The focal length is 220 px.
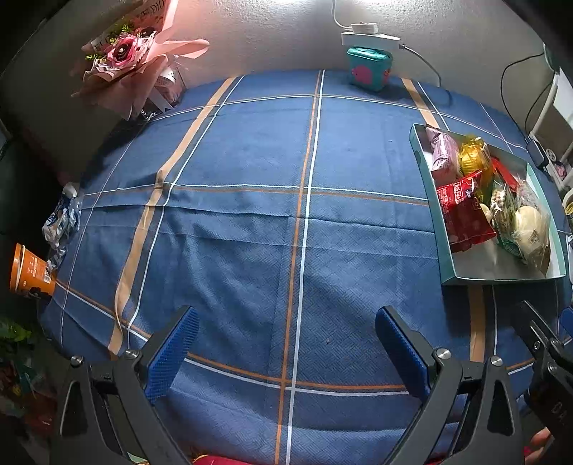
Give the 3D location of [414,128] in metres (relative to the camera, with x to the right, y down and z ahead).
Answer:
(0.182, -0.166, 0.239)

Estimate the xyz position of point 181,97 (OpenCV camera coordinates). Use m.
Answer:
(-0.277, -0.394, 0.436)

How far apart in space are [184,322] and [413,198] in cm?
26.3

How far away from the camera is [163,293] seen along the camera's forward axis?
226 millimetres

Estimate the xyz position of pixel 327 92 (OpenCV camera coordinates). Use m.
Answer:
(0.080, -0.294, 0.342)

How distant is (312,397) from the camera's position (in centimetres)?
16.3

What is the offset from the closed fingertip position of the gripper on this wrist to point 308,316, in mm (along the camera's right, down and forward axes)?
(21, 31, 65)

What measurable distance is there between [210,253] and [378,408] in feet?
0.779

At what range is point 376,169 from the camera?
0.833 ft

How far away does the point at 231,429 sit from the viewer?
0.155 metres

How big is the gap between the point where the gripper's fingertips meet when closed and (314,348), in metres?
0.082

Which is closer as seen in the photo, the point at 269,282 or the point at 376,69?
the point at 269,282

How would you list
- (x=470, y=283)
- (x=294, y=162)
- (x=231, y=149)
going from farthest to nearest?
1. (x=231, y=149)
2. (x=294, y=162)
3. (x=470, y=283)

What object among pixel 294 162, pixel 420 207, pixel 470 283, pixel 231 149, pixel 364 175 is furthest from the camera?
pixel 231 149

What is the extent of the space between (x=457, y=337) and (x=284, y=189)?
25.9cm

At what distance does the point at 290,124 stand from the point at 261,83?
0.645ft

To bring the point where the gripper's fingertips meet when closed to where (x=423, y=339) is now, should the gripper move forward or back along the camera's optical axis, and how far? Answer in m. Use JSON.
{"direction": "back", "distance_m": 0.055}

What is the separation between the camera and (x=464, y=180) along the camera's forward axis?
0.167m

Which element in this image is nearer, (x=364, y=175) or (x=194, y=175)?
(x=364, y=175)

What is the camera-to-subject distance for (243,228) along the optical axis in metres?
0.244

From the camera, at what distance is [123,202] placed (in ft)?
0.991

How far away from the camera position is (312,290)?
0.674 feet

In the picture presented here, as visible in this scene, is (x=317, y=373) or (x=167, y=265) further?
(x=167, y=265)

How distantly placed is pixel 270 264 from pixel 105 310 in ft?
0.823

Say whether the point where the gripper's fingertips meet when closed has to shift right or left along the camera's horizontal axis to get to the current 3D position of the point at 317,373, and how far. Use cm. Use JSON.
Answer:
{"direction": "right", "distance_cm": 2.9}

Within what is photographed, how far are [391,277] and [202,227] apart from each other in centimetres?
21.9

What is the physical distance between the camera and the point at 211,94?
1.342ft
